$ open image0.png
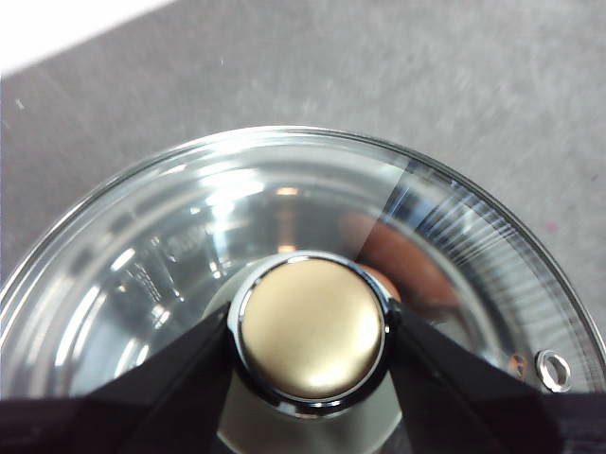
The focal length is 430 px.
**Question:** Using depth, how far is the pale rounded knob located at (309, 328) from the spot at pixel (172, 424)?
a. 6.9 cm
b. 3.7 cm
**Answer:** b

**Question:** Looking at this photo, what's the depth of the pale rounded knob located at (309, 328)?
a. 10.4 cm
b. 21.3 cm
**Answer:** a

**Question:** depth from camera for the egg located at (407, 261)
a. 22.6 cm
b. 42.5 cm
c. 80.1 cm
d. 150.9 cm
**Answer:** a

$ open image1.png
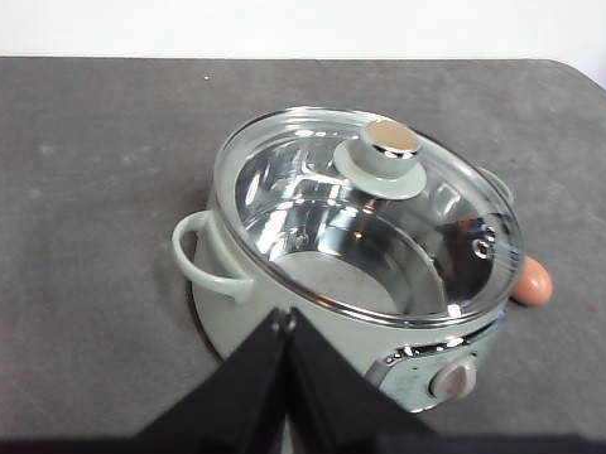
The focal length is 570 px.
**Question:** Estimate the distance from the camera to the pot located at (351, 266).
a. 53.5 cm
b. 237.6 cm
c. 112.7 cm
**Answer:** a

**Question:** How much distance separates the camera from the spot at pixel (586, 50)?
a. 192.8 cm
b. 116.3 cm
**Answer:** b

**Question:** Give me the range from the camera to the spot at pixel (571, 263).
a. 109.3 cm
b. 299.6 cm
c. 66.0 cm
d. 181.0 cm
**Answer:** c

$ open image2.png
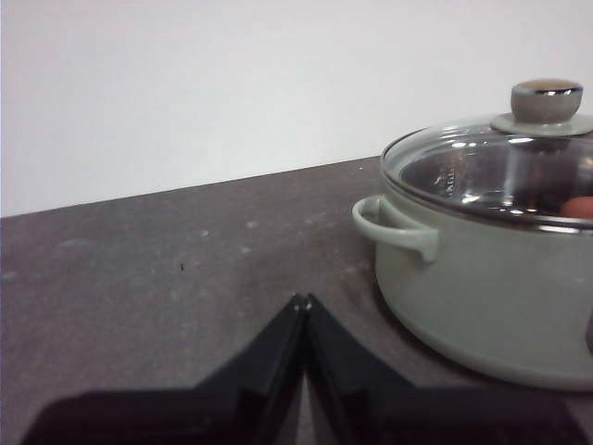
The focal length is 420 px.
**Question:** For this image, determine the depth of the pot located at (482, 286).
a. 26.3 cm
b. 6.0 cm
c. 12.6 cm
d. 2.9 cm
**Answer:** a

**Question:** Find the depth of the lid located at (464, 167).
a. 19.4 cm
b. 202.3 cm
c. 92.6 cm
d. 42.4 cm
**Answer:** d

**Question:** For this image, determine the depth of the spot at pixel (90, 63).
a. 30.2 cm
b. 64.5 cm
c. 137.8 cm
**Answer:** b

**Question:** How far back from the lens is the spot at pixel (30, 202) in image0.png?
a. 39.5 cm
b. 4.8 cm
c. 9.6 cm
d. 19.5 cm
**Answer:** a

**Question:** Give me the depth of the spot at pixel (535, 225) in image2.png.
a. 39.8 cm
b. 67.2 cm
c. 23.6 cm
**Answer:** c

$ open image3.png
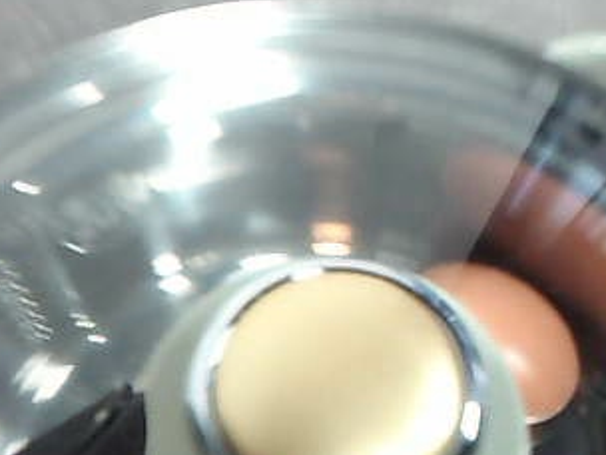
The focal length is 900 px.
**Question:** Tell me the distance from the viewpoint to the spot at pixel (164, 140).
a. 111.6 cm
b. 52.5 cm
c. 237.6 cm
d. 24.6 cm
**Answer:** d

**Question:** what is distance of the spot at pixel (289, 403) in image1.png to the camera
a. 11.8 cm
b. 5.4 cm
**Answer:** a

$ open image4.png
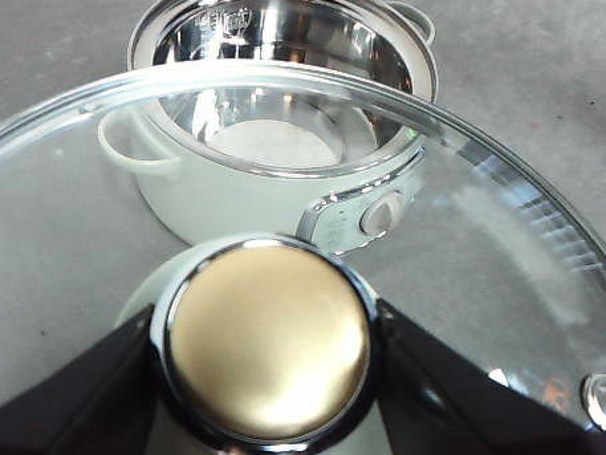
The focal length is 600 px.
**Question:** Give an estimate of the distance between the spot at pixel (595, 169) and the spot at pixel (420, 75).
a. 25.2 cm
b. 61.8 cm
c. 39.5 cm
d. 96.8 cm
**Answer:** a

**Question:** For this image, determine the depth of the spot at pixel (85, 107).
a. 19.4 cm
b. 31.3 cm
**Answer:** a

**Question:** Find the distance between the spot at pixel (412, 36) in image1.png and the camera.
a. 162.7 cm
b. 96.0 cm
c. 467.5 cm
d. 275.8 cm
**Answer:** b

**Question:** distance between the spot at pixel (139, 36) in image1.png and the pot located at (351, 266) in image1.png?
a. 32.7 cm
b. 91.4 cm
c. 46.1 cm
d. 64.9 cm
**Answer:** c

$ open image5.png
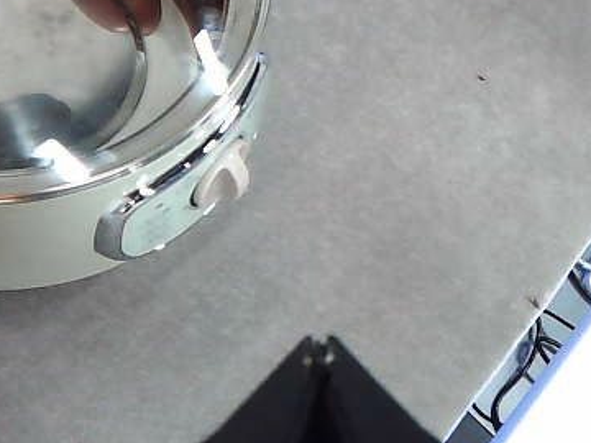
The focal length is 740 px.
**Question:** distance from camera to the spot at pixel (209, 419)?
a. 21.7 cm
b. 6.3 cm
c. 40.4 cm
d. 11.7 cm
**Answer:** c

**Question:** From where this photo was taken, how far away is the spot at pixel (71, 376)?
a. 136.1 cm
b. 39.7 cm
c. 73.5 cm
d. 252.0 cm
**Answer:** b

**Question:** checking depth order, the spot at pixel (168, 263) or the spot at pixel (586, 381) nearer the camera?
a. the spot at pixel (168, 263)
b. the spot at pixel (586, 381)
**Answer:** a

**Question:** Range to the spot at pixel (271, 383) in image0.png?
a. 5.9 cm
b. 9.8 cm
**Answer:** b

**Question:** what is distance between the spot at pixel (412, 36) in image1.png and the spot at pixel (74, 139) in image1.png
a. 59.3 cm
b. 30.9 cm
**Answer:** a

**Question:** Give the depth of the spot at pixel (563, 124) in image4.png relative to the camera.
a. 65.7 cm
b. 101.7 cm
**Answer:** a

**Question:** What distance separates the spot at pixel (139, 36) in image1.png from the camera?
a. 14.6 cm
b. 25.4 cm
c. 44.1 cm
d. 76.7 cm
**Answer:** d

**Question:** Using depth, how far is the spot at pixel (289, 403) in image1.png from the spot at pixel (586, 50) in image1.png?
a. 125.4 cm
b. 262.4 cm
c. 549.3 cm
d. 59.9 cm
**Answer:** a

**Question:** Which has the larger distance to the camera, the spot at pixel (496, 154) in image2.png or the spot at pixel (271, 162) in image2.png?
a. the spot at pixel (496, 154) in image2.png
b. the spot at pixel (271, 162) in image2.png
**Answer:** b

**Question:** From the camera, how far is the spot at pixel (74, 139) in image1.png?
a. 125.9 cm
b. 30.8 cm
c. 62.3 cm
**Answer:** c

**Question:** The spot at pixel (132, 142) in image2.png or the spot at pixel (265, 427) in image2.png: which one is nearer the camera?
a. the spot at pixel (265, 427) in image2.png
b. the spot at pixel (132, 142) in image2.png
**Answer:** a

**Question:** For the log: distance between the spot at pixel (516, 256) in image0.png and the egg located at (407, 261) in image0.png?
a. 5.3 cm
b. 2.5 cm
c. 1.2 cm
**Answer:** a

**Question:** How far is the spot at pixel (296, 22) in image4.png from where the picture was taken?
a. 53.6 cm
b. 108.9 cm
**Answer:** a

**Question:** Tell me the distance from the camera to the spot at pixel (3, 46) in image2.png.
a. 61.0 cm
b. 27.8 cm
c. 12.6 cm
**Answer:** a

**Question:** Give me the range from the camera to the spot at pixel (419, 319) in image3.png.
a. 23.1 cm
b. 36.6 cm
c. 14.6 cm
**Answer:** c

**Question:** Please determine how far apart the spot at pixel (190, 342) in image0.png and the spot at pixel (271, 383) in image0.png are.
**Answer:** 2.1 cm.

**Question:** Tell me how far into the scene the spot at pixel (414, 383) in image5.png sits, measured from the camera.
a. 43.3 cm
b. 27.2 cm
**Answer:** a

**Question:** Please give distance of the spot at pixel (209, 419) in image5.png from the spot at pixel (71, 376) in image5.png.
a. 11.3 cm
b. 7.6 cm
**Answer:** b

